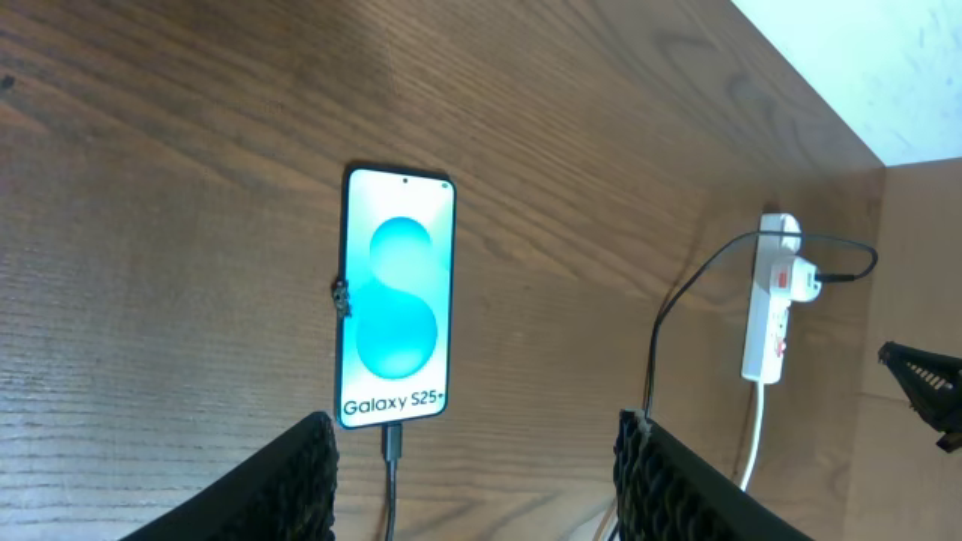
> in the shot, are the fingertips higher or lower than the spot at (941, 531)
higher
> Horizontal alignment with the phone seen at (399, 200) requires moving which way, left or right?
left
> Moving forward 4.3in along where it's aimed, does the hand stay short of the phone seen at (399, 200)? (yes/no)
yes
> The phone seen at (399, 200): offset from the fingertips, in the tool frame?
left 2.1in / down 0.9in / forward 8.6in
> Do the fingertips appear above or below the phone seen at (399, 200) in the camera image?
below
